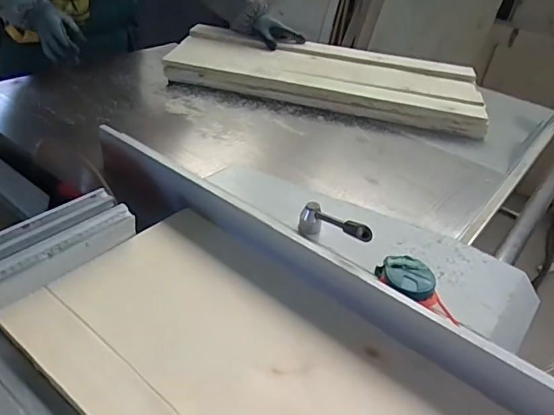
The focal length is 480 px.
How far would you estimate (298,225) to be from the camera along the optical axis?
0.701 m

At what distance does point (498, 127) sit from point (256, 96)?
1.886 feet

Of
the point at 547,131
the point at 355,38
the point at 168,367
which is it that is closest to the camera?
the point at 168,367

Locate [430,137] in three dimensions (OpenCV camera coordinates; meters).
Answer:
(0.354, -0.160, 1.105)

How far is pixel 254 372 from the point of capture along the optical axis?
0.537 meters

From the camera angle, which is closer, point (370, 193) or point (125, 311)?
point (125, 311)

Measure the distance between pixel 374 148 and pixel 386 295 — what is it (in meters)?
0.506

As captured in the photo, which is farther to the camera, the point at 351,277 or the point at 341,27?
the point at 341,27

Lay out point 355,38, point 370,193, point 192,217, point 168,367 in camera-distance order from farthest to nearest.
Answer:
point 355,38 → point 370,193 → point 192,217 → point 168,367

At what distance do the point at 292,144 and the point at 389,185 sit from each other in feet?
0.732

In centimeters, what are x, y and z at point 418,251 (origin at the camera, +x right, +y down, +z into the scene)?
(20.2, 6.3, 68.2)

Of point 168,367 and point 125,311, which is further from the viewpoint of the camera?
point 125,311

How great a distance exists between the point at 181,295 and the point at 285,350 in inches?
6.08

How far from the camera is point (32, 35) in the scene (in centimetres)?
127.9

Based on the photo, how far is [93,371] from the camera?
0.520 meters

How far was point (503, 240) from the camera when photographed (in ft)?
2.898

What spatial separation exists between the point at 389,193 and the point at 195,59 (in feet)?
1.993

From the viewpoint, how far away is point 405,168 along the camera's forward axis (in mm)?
971

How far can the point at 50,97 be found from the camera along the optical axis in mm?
1067

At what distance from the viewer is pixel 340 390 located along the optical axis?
0.525 metres

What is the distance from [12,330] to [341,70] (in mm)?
963

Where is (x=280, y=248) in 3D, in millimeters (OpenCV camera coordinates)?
(4, 57, 657)

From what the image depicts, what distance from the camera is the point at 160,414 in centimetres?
48.4
